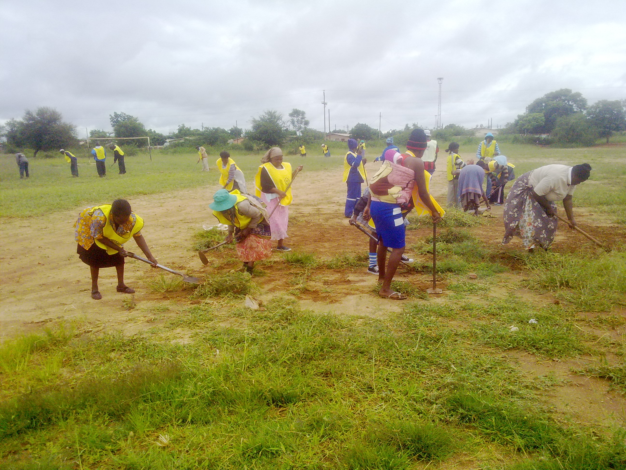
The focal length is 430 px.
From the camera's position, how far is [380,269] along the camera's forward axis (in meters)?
4.97

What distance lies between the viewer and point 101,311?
4520mm

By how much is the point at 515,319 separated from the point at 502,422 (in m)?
1.59

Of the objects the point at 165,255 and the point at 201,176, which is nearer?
the point at 165,255

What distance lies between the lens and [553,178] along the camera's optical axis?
5.38m

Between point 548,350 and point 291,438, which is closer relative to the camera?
point 291,438

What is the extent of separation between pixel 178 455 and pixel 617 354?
323cm

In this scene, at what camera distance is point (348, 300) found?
4.58 metres

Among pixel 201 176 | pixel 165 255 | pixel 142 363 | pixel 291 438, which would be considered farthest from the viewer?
pixel 201 176

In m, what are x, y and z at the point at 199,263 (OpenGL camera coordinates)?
(-1.67, -0.42, -6.24)

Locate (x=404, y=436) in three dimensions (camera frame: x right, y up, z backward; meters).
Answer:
(0.52, -1.13, -2.39)

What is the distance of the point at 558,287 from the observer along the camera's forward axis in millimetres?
4547

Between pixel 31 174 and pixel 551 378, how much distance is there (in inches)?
925

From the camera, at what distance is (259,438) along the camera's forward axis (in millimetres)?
2434

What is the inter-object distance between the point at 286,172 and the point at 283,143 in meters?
36.8

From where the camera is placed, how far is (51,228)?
8695 mm

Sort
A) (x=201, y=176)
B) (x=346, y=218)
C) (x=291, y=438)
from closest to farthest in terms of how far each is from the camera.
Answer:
(x=291, y=438) < (x=346, y=218) < (x=201, y=176)

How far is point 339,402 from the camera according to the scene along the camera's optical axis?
108 inches

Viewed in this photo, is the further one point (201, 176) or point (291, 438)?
point (201, 176)

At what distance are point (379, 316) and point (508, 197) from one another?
10.9ft

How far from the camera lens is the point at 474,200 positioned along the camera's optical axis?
8922 millimetres

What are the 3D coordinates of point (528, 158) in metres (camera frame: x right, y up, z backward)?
(12.84, 4.56, -25.38)

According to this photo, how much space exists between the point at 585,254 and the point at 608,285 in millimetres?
1508
